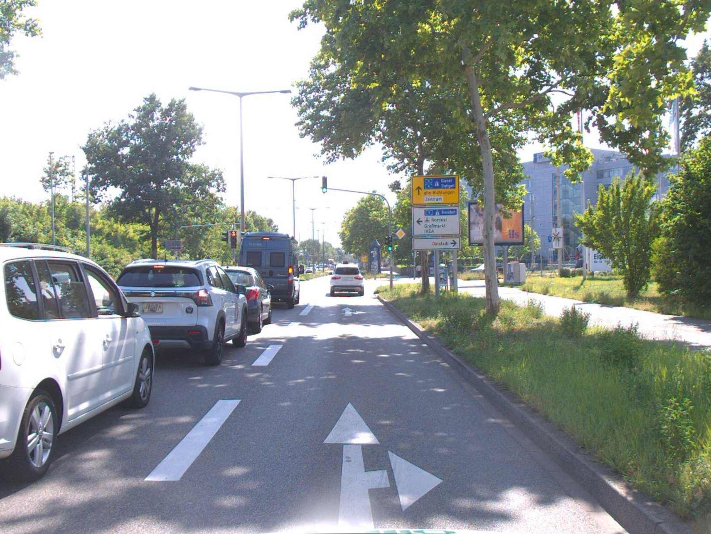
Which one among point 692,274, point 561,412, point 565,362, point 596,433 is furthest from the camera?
point 692,274

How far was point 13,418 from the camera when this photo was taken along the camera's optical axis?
474 cm

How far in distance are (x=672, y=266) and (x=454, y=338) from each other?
536 inches

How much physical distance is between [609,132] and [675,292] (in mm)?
5787

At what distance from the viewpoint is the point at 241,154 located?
37.6 metres

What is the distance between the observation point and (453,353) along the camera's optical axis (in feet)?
38.3

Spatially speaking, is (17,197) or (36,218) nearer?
(36,218)

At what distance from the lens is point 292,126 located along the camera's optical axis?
31.3 meters

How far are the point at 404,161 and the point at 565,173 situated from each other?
1358cm

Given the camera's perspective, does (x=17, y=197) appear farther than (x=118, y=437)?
Yes

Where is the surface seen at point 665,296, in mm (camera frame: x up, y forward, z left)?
(-930, 24009, -10406)

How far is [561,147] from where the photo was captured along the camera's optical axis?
20.7 m

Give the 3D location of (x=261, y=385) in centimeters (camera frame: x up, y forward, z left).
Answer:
(-145, 927, 121)

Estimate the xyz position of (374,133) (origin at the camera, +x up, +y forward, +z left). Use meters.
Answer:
(5.75, 32.41, -0.88)

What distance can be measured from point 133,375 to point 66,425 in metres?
1.79

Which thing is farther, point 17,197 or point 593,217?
point 17,197

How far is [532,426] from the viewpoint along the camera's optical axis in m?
6.66

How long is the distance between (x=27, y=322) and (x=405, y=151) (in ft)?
93.1

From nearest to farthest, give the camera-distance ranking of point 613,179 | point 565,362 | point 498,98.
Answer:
point 565,362 < point 498,98 < point 613,179

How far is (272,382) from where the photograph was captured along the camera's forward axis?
9.56 metres

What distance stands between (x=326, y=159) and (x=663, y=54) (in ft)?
85.3

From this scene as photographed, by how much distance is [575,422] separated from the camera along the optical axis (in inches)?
232

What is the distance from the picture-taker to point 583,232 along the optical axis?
29494 millimetres
